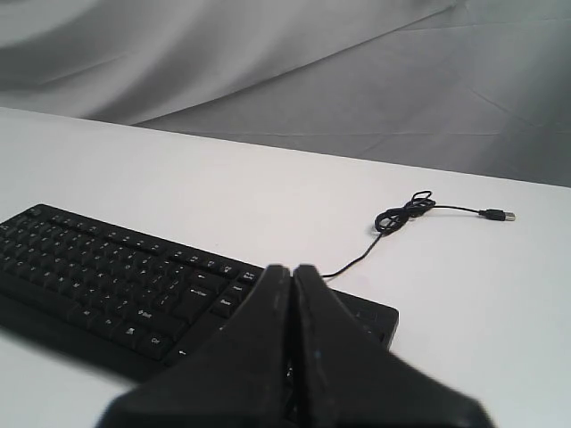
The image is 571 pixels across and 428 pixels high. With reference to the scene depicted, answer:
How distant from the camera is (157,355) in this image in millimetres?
318

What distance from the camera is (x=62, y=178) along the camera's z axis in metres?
0.631

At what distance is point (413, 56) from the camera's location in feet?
3.336

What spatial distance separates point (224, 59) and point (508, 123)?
69.4 centimetres

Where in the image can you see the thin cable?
[353, 262]

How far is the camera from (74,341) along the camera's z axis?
34.1 centimetres

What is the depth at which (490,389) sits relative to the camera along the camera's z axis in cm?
33.0

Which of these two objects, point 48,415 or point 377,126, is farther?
point 377,126

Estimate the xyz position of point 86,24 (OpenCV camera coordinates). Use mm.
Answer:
(-507, -441, 1138)

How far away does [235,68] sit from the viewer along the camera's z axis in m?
1.125

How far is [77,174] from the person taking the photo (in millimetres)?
644

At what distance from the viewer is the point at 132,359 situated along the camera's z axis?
0.321m

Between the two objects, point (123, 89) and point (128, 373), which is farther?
point (123, 89)

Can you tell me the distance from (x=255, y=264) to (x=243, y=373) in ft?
1.298

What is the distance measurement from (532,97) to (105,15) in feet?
3.379

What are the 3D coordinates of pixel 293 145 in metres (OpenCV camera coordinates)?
(0.025, -0.139, 1.203)

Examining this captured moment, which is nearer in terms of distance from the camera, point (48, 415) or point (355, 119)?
point (48, 415)

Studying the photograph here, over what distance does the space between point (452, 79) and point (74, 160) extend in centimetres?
80.8
